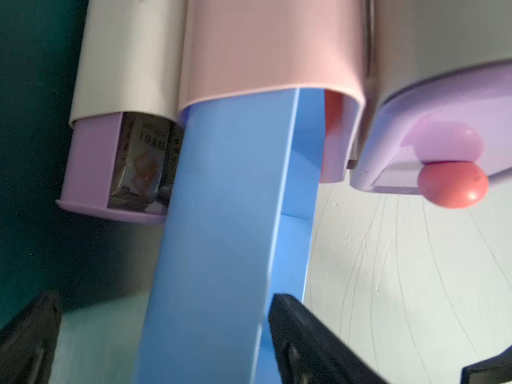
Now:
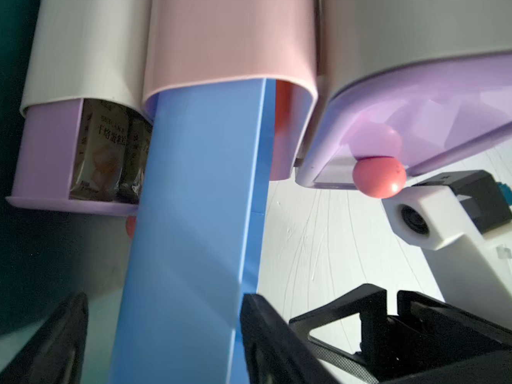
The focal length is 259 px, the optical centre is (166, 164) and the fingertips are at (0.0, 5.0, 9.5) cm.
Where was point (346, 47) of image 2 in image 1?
[399, 50]
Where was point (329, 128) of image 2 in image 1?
[382, 133]
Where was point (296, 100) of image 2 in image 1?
[346, 102]
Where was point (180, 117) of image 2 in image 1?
[210, 128]
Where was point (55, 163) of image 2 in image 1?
[97, 171]
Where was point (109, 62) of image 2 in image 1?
[147, 76]
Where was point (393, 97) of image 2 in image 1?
[461, 99]
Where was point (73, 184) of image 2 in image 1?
[113, 189]
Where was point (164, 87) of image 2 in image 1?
[196, 100]
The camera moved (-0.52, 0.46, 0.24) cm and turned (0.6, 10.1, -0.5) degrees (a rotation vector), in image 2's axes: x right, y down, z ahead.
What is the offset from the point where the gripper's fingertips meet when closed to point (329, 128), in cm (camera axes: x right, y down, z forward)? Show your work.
In image 1: (382, 133)
Lens distortion: small
Corrected for the turn = (382, 133) rotated by (-0.6, -10.1, 0.5) degrees = (314, 141)
Parallax in x = 314 - 329 = -15 px
Pixels from centre = 314 - 166 = 148 px
Depth = (focal length * move right - pixels from centre * move ahead) / parallax = (259 * (-0.52) - 148 * 0.24) / (-15) = (-134.68 - 35.52) / (-15) = -170.2 / (-15) = 11.3 cm
Right of the camera = (x - centre x) * depth / focal length = (329 - 166) * 11.3 / 259 = 7.1 cm
Down from the camera = (y - centre y) * depth / focal length = (128 - 164) * 11.3 / 259 = -1.6 cm
Offset = (right, down, depth) - fingertips = (7.1, -1.6, 11.3) - (0.0, 5.0, 9.5) = (7.1, -6.6, 1.8) cm
Would the fingertips close on that exact spot? no
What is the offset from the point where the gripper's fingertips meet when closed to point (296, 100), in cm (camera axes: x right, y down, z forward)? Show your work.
In image 1: (346, 102)
Lens distortion: small
Corrected for the turn = (346, 102) rotated by (-0.6, -10.1, 0.5) degrees = (285, 112)
Parallax in y = 112 - 100 = 12 px
Pixels from centre = 112 - 164 = -52 px
Depth = (focal length * move down - pixels from centre * move ahead) / parallax = (259 * 0.46 - (-52) * 0.24) / 12 = (119.14 - (-12.48)) / 12 = 131.62 / 12 = 11.0 cm
Right of the camera = (x - centre x) * depth / focal length = (296 - 166) * 11.0 / 259 = 5.5 cm
Down from the camera = (y - centre y) * depth / focal length = (100 - 164) * 11.0 / 259 = -2.7 cm
Offset = (right, down, depth) - fingertips = (5.5, -2.7, 11.0) - (0.0, 5.0, 9.5) = (5.5, -7.7, 1.5) cm
Would the fingertips close on that exact spot? no
